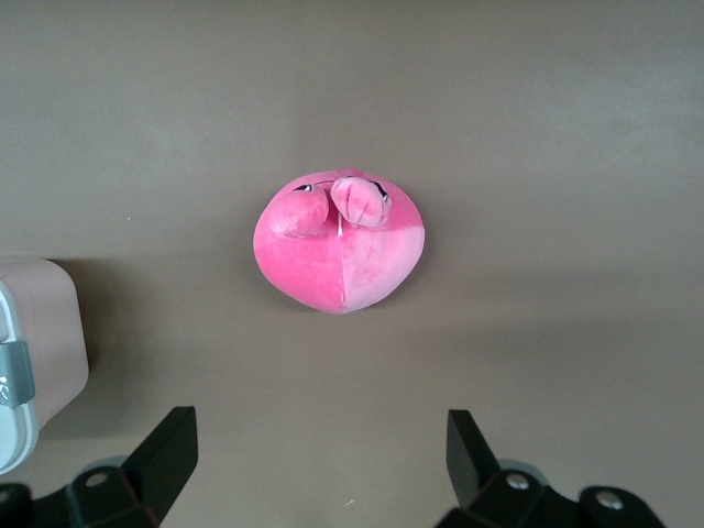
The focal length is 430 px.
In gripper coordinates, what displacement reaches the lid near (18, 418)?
In the end effector's own frame, reaching the lid near (18, 418) takes a move of 32.9 cm left, 12.5 cm down and 25.5 cm forward.
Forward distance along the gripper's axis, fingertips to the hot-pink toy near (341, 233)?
Close to 24.1 cm.
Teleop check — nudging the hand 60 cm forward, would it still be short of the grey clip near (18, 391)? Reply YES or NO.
NO
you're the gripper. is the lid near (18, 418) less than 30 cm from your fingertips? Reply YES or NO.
NO
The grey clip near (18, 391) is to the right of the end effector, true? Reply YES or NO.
NO
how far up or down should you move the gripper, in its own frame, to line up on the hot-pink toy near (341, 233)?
It's 6.2 cm up.
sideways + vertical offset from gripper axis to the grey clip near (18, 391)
It's 32.0 cm left and 9.3 cm down in the gripper's frame.
